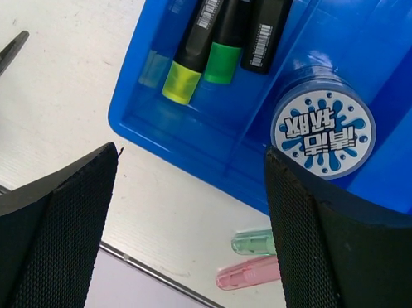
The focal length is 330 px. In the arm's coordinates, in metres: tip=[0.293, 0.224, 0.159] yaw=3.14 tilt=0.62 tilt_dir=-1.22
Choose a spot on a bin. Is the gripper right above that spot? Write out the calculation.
Bin: at (155, 127)
Spot straight below the gripper: (235, 85)
Offset right in the image ≈ -0.049 m
Offset up in the image ≈ -0.022 m
Image right, in the arm's axes = (cos(yaw), sin(yaw)) = (cos(3.14), sin(3.14)) = (-1.000, 0.002)
Image up, in the arm's axes = (-sin(yaw), cos(yaw)) = (-0.002, -1.000)
Move = offset right × image right + offset up × image up = -0.049 × (-1.000, 0.002) + (-0.022) × (-0.002, -1.000) = (0.049, 0.022) m
Target = tip + move = (0.293, 0.224) + (0.049, 0.022) = (0.342, 0.246) m
Distance to move = √(0.049² + 0.022²) = 0.054 m
Lined up (within 0.02 m)? 0.054 ≥ 0.02, so no
